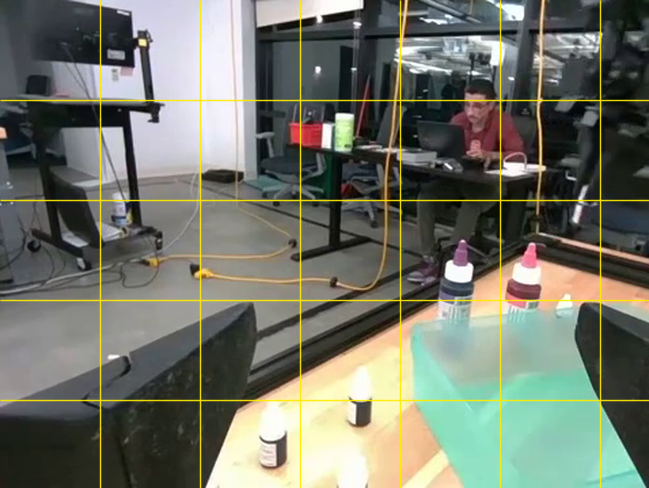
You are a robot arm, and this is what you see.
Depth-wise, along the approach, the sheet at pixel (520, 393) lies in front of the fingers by 9.1 inches.
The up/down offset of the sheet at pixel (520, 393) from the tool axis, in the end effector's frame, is 8.0 inches down.
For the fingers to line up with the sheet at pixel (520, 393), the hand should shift 4.5 inches to the right.
